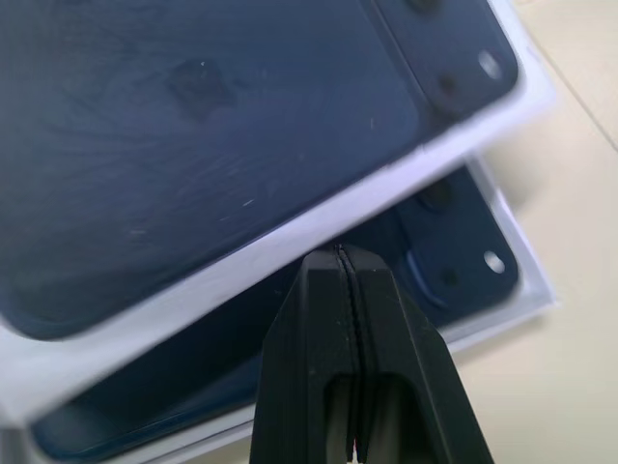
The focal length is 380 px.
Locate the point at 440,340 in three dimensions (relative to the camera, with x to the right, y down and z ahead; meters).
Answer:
(0.025, 0.020, 0.068)

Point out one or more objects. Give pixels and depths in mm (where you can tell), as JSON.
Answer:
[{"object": "phone", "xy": [444, 233]}, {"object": "lid", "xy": [194, 145], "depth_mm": 104}]

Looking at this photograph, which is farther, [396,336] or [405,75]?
[405,75]

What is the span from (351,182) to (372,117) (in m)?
0.025

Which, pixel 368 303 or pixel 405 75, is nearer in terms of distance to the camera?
pixel 368 303

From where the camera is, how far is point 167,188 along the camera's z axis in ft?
0.327

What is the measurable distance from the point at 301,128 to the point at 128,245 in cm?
5.7

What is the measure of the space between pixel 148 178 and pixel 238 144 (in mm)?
26

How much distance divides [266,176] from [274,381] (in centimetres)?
5.9

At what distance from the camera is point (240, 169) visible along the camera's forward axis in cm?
10.4

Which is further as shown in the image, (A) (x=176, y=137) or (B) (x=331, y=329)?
(A) (x=176, y=137)

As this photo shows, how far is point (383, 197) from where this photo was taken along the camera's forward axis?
103 mm

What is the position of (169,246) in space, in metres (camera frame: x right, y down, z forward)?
(-0.034, 0.004, 0.097)

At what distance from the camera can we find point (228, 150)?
10.6 centimetres

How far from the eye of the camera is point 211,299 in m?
0.095

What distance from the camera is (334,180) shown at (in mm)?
106

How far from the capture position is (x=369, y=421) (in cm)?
6.4

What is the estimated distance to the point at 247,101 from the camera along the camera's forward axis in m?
0.108
